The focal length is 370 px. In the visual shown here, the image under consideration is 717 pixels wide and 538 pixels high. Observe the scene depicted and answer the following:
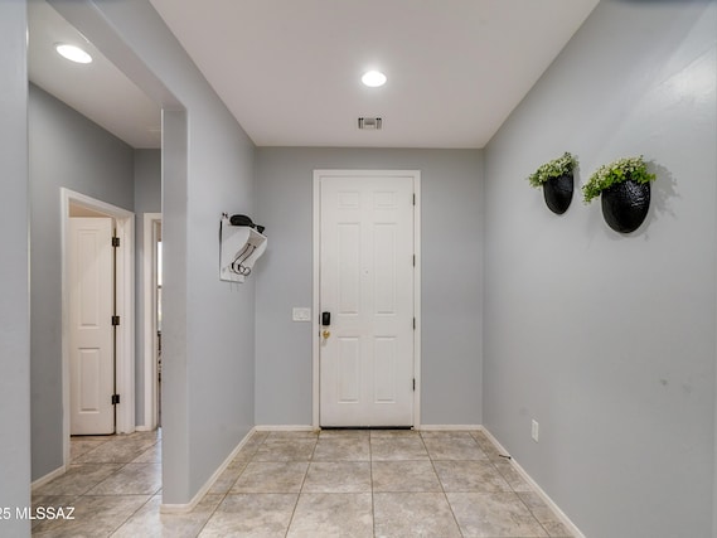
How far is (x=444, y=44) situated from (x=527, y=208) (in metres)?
1.16

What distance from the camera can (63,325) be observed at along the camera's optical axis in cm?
268

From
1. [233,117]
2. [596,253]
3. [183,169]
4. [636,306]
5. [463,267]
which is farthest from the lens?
[463,267]

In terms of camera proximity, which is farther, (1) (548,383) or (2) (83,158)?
(2) (83,158)

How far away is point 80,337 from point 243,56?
2.85 m

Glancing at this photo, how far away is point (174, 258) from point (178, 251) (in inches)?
1.8

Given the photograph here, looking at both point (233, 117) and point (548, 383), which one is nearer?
point (548, 383)

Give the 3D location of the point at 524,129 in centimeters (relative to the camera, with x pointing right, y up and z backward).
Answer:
(115, 96, -250)

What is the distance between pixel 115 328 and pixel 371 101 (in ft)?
9.68

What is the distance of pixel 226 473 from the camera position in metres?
2.59

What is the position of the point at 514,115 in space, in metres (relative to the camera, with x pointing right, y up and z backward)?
(1.15, 1.13, -2.68)

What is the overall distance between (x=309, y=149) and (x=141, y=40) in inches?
74.2

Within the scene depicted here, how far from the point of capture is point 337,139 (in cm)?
327

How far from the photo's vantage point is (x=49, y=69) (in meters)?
2.26

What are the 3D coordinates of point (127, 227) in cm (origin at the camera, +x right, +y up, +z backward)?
(-209, 38, -341)

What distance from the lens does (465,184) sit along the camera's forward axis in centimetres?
345

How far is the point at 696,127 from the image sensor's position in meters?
1.16

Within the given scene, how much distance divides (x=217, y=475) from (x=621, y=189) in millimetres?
2834

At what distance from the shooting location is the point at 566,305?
1.94 meters

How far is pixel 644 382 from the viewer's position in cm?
138

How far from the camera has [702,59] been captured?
1.15 meters

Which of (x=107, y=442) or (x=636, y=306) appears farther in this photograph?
(x=107, y=442)

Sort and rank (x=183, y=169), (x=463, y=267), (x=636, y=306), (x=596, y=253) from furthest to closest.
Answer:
(x=463, y=267), (x=183, y=169), (x=596, y=253), (x=636, y=306)
